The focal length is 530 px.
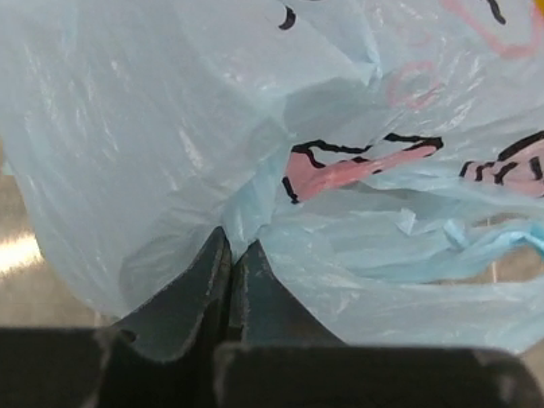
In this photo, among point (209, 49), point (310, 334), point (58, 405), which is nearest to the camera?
point (58, 405)

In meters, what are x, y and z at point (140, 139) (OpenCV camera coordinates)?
(-0.036, -0.018, 0.141)

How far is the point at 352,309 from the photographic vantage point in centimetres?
16.8

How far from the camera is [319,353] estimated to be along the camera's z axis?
0.034m

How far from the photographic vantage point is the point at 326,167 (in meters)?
0.154

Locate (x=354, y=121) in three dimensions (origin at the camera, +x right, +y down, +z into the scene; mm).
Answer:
(23, -23, 150)

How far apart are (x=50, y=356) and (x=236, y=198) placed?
0.354 ft

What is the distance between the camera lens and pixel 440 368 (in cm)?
3.3

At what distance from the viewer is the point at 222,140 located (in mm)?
134

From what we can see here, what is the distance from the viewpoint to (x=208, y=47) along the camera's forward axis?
0.132 meters

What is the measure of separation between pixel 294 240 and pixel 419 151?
0.048 m

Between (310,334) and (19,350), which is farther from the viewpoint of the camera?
(310,334)

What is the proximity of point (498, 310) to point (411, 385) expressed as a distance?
16.8 centimetres

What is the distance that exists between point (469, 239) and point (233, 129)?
3.97 inches

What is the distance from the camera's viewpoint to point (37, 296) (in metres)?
0.292

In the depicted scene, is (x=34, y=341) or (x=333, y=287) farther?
(x=333, y=287)

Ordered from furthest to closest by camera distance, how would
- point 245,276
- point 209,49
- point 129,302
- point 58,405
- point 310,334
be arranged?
point 129,302, point 209,49, point 245,276, point 310,334, point 58,405

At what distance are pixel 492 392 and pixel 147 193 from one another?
12.2 cm

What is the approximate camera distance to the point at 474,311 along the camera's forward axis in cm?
18.3

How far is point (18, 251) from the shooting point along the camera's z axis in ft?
0.961

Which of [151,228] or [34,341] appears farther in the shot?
[151,228]

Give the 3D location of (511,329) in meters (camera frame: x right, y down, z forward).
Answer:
(0.082, 0.043, 0.185)

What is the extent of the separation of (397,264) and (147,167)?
9.3 cm
